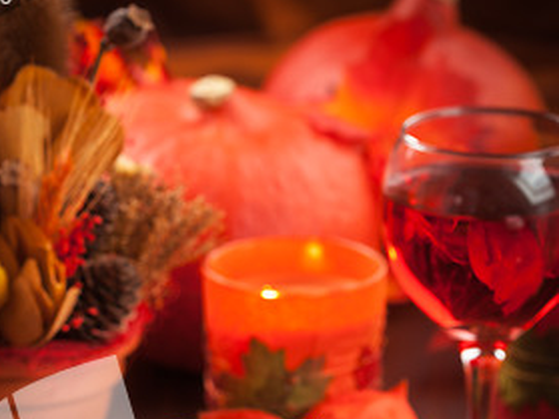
**Is the large red pumpkin seen at column 243, row 177 nearer the camera than the orange candle holder seen at column 291, row 321, or is it the reverse?**
orange candle holder

**How wide does the hand have to open to take the orange candle holder seen at column 291, row 321 in mm? No need to be exact. Leave out the unit.**
82

**What's the large red pumpkin seen at column 243, row 177's width in mm? No need to be exact. Leave out the unit.**
158

**From this vantage point, how far off is the terracotta flower pot seen at column 3, row 377 in mm? No need to be exact. Leave out the unit.**
863

